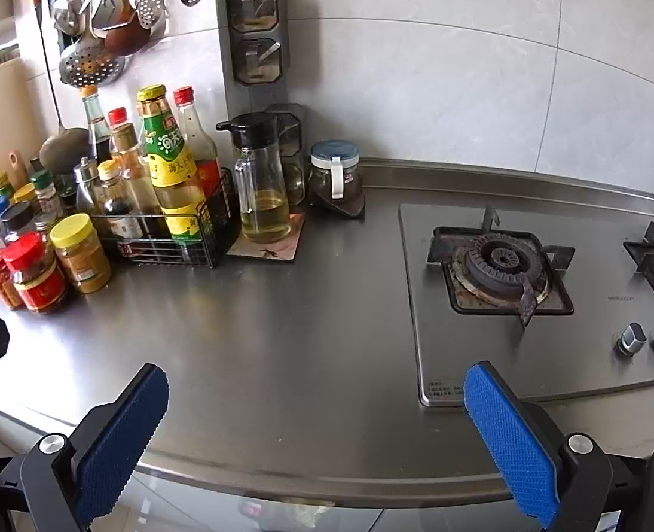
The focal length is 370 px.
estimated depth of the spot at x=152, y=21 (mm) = 420
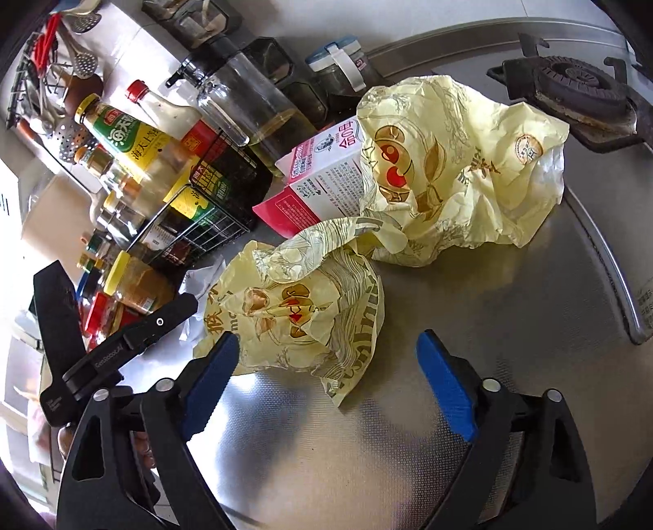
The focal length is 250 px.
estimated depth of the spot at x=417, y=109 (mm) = 109
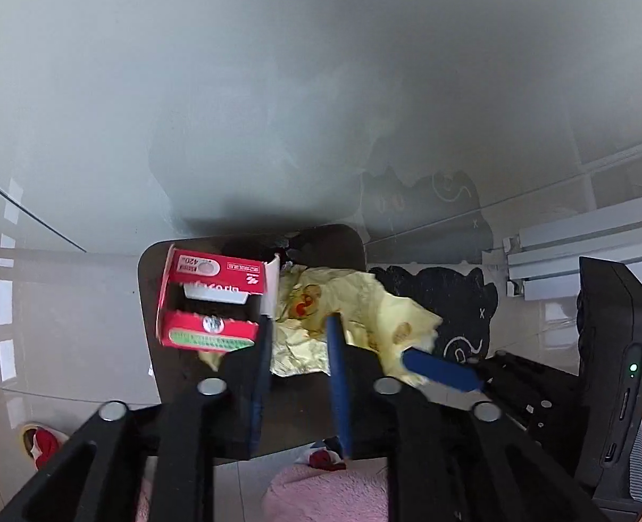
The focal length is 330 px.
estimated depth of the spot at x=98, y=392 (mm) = 469
